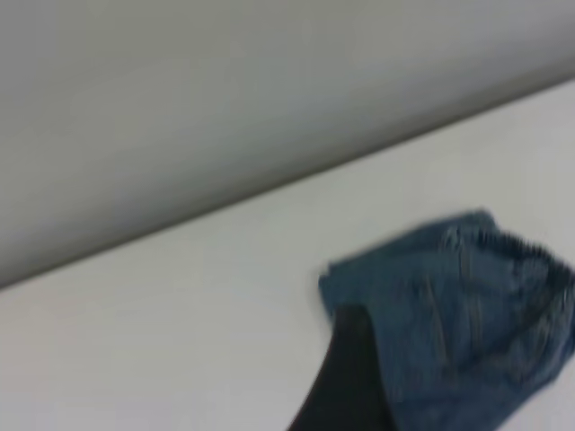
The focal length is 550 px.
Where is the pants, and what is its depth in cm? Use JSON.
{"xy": [449, 314], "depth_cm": 59.8}
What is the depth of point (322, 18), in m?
0.61
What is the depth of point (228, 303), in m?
0.68
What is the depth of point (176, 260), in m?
0.71
